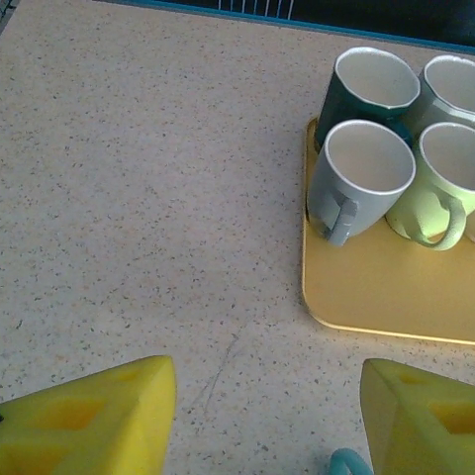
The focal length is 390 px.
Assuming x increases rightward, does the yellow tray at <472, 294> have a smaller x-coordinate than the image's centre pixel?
no
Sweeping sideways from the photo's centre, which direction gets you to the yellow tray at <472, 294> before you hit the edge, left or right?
right
